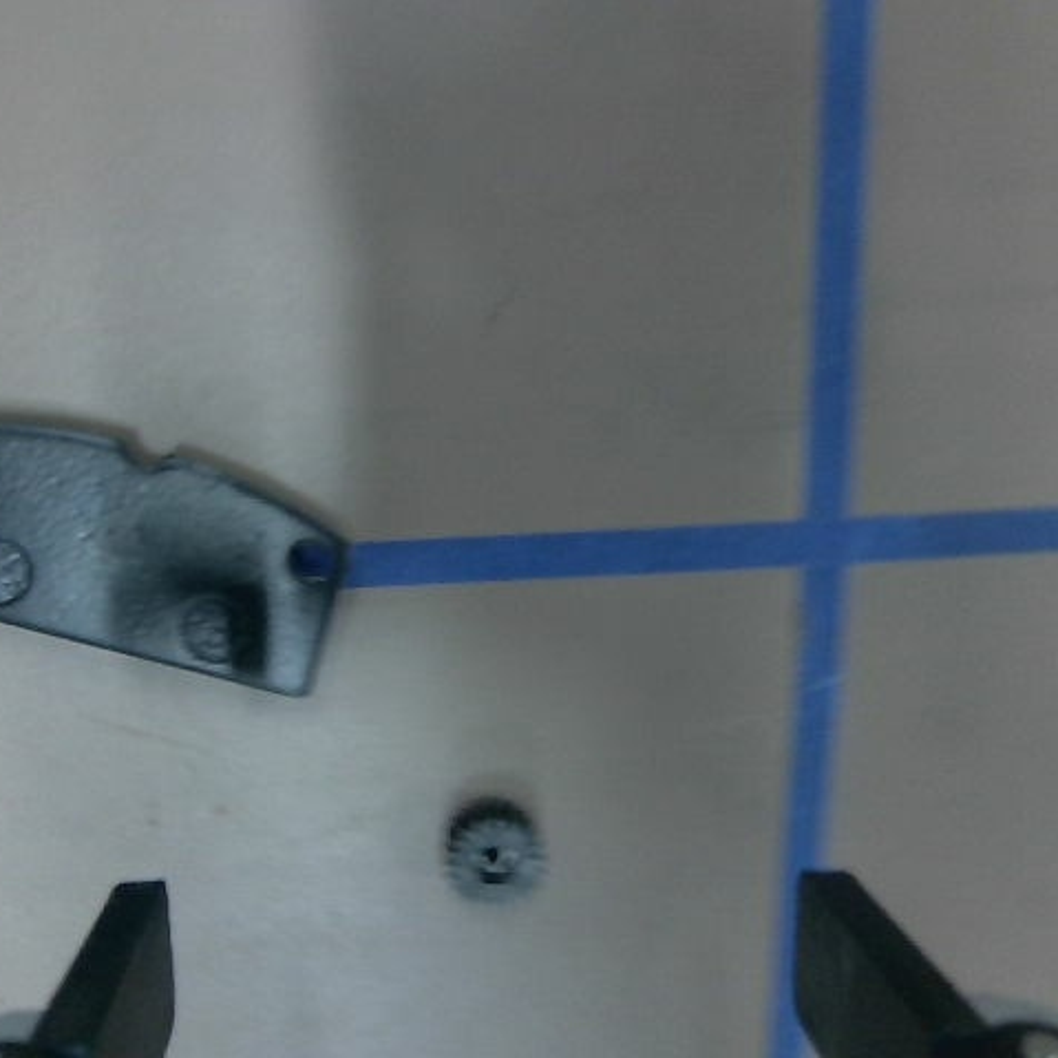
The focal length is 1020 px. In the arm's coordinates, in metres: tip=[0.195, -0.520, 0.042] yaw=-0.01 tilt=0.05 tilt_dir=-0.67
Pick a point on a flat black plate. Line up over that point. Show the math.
Flat black plate: pixel (115, 555)
Where the gripper would land: (443, 748)
Error right in the image ≈ -0.066 m
Error up in the image ≈ 0.047 m
Image right, in the arm's axes = (cos(yaw), sin(yaw)) = (cos(-0.01), sin(-0.01)) = (1.000, -0.010)
Image up, in the arm's axes = (-sin(yaw), cos(yaw)) = (0.010, 1.000)
Move = error right * image right + error up * image up = -0.066 * (1.000, -0.010) + 0.047 * (0.010, 1.000) = (-0.066, 0.048) m
New position = tip + move = (0.195, -0.520) + (-0.066, 0.048) = (0.129, -0.472) m
Length of the move = sqrt((-0.066)^2 + 0.048^2) = 0.082 m
Lined up before the move (within 0.02 m)? 0.082 >= 0.02, so no
